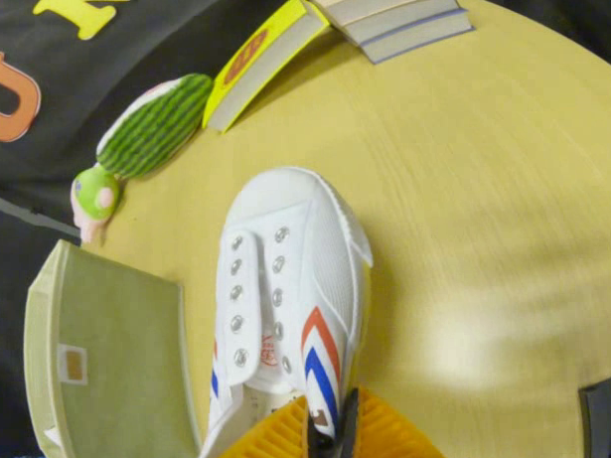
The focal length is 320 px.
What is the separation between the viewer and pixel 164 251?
449 mm

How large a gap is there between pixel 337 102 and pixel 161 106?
31.9 cm

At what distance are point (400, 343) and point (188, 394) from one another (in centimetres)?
25.6

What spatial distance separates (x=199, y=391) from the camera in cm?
30.3

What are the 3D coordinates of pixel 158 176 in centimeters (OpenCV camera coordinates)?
(-29.3, -12.7, 58.5)

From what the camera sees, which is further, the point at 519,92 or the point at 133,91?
the point at 133,91

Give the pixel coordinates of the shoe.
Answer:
[291, 292]

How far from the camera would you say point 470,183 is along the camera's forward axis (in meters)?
0.245

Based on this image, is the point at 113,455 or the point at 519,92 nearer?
the point at 113,455

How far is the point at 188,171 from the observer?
0.517m

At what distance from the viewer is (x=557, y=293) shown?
0.169 m

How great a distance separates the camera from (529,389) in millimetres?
150

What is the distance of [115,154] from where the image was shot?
0.517 meters

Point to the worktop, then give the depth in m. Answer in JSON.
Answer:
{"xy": [530, 232], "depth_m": 0.200}

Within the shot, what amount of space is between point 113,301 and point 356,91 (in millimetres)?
404

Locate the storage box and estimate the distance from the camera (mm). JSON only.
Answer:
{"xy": [107, 371], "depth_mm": 236}

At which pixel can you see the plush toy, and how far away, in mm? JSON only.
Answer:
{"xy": [144, 143], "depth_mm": 516}

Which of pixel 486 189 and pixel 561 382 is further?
pixel 486 189

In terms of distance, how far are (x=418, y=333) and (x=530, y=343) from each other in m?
0.086

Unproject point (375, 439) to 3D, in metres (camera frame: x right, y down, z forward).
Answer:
(0.023, 0.084, 0.087)

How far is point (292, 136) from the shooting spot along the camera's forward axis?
0.401 metres
